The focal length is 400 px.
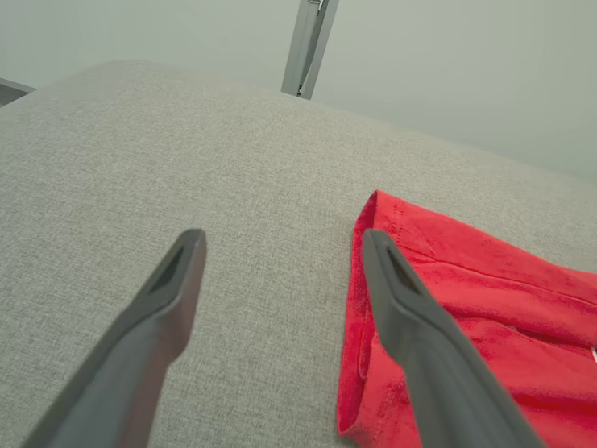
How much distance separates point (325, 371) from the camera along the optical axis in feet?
0.65

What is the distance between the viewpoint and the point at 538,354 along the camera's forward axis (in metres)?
0.21

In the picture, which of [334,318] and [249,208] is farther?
[249,208]

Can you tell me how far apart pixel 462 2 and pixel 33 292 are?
71.3 centimetres

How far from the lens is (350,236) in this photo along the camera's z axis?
0.27 meters

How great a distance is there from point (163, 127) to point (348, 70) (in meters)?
0.49

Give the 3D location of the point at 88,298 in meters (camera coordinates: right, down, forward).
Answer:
(-0.108, 0.039, 0.195)

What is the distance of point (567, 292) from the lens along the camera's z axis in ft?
0.77

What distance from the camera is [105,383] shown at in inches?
2.45

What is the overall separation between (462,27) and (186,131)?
54.6 cm

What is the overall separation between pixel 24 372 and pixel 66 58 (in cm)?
81.0

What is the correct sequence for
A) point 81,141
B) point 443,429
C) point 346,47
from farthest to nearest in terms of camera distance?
point 346,47 → point 81,141 → point 443,429

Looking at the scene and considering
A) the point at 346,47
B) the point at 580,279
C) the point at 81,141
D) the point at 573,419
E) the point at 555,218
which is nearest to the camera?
the point at 573,419

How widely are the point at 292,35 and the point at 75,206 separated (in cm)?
57.4

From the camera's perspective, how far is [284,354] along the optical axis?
200mm

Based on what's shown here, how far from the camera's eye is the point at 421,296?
81 mm

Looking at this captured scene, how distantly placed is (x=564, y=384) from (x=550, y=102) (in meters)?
0.65

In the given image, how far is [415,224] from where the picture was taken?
0.24 meters

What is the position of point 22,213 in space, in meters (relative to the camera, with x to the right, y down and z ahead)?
(-0.167, -0.006, 0.225)

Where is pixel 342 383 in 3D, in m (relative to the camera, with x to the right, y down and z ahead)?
(0.021, 0.078, 0.193)

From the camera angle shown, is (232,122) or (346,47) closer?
(232,122)

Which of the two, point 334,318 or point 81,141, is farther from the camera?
point 81,141

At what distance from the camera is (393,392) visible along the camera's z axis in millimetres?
181
